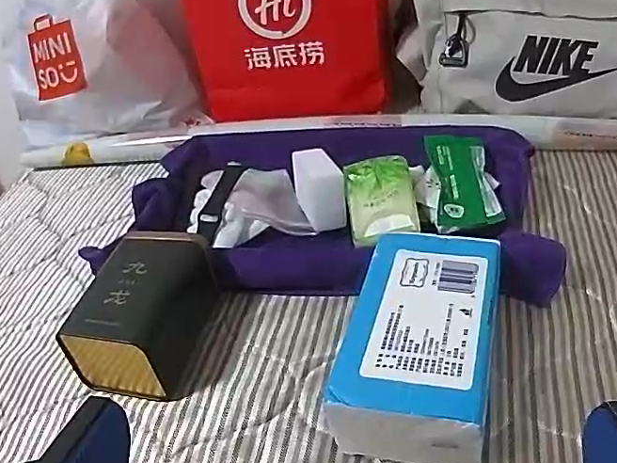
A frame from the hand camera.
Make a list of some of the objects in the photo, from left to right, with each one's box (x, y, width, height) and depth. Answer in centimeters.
1. red paper bag: [27, 15, 60, 88]; 61.0 cm
2. dark green box: [57, 232, 161, 167]; 36.4 cm
3. purple cloth: [80, 126, 486, 180]; 41.5 cm
4. small white box: [292, 148, 56, 85]; 48.2 cm
5. green tissue pack: [343, 155, 77, 92]; 47.0 cm
6. green tissue pack: [424, 135, 80, 99]; 46.9 cm

